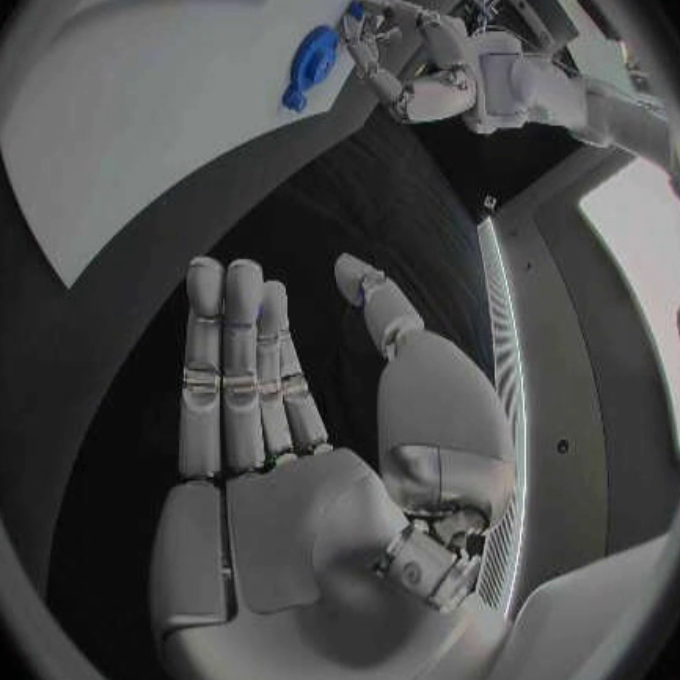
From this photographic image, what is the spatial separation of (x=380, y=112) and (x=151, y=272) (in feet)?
8.152

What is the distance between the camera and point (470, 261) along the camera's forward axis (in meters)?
1.960

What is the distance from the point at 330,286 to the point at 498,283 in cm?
240.5

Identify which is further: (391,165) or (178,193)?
(391,165)

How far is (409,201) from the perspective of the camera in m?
1.374

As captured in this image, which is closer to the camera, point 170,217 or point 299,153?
point 170,217

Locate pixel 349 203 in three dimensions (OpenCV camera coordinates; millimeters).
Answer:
(48, -530, 946)

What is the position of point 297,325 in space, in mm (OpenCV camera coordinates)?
(-132, -35, 655)

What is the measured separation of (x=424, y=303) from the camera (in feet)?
3.653

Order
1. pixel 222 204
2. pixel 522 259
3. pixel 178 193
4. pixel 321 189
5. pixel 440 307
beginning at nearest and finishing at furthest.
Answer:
pixel 178 193 < pixel 222 204 < pixel 321 189 < pixel 440 307 < pixel 522 259

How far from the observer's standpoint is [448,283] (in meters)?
1.399

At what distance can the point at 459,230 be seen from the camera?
78.91 inches

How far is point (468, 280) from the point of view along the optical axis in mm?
1754

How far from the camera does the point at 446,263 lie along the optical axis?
1.483 metres

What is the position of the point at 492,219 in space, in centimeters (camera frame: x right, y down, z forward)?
(235.6, -145.5, 256.6)

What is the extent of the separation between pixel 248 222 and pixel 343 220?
42.8cm

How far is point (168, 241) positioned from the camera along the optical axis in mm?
155

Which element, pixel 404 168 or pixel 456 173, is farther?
pixel 456 173

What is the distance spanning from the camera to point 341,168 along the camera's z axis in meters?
0.995

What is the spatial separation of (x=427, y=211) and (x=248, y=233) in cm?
150.1

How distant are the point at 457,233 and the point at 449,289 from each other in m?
0.925

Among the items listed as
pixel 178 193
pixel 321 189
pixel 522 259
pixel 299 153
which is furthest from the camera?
pixel 522 259

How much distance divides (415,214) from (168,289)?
5.087ft
